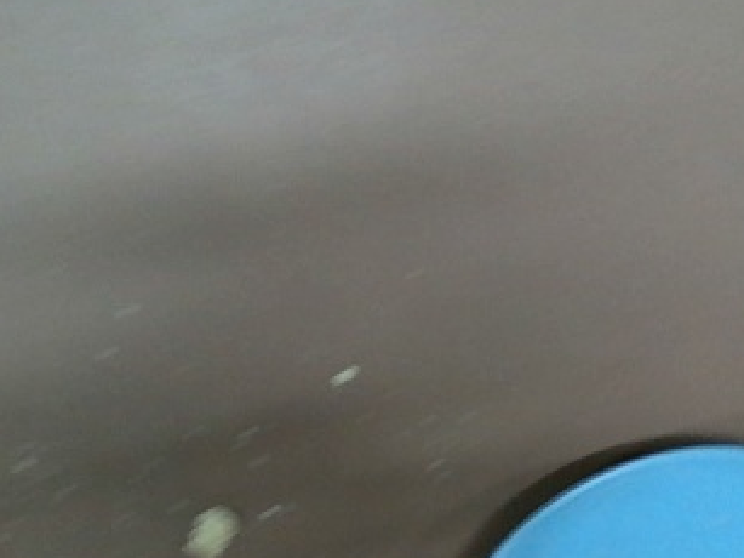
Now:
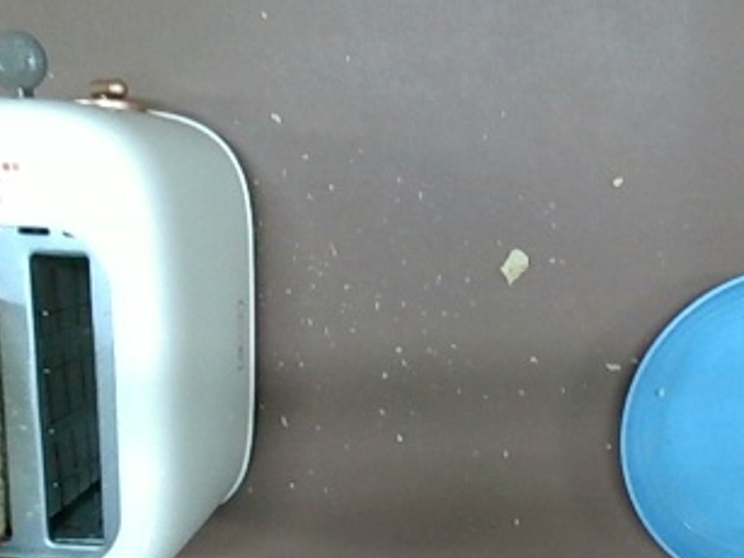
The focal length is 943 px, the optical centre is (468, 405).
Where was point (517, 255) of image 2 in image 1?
[215, 516]
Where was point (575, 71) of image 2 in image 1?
[232, 218]
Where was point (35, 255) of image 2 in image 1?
out of view
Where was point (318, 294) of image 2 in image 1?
out of view
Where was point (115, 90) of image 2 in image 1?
out of view
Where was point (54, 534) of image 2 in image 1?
out of view
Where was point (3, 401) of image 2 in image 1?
out of view
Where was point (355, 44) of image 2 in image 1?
out of view
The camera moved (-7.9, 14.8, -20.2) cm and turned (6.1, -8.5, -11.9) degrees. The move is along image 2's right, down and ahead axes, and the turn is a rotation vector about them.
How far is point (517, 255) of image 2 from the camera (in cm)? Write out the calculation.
Same point in image 1: (215, 516)
Lens distortion: small
Corrected for the turn = (215, 516) rotated by (-6.1, 8.5, 11.9) degrees = (329, 574)
Shift in y = 574 - 255 = 319 px
Pixels from centre = 574 - 405 = 169 px
Depth = (focal length × move down - pixels from centre × move ahead) / shift = (943 × 14.8 - 169 × (-20.2)) / 319 = (13956.4 - (-3413.8)) / 319 = 17370.2 / 319 = 54.5 cm
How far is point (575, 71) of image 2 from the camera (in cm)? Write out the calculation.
Same point in image 1: (232, 218)
Lens distortion: small
Corrected for the turn = (232, 218) rotated by (-6.1, 8.5, 11.9) degrees = (410, 295)
Shift in y = 295 - 71 = 224 px
Pixels from centre = 295 - 405 = -110 px
Depth = (focal length × move down - pixels from centre × move ahead) / shift = (943 × 14.8 - (-110) × (-20.2)) / 224 = (13956.4 - 2222) / 224 = 11734.4 / 224 = 52.4 cm
